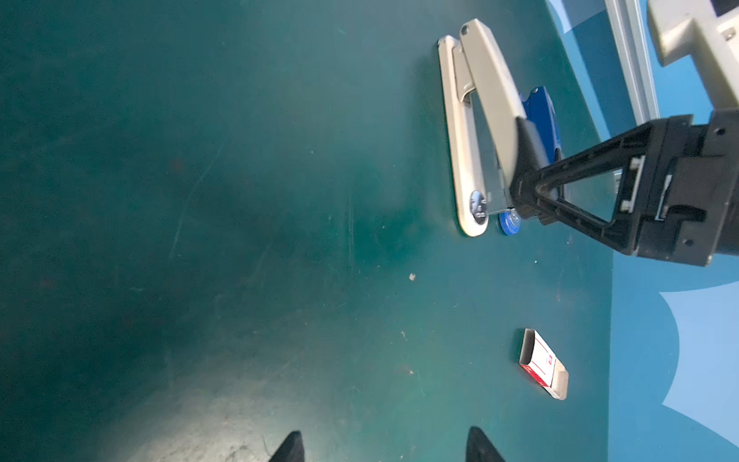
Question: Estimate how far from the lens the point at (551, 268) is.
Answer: 38.5cm

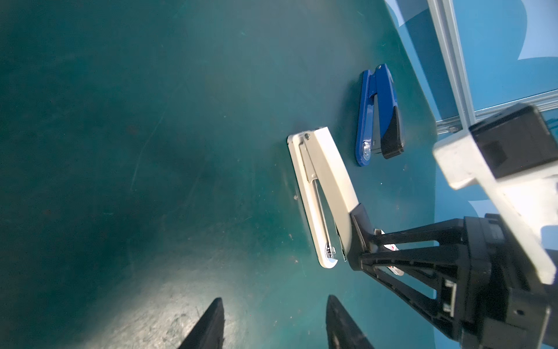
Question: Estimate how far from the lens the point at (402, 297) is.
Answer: 15.5cm

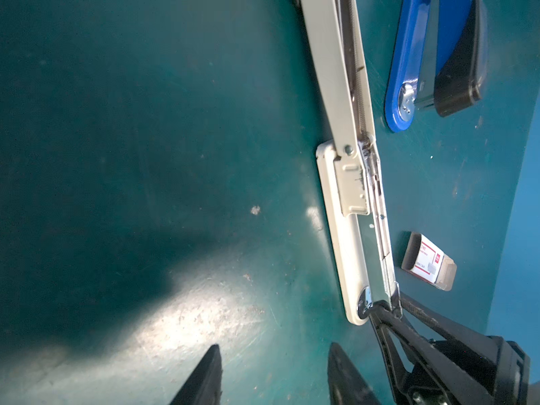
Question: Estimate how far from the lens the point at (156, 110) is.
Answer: 10.6cm

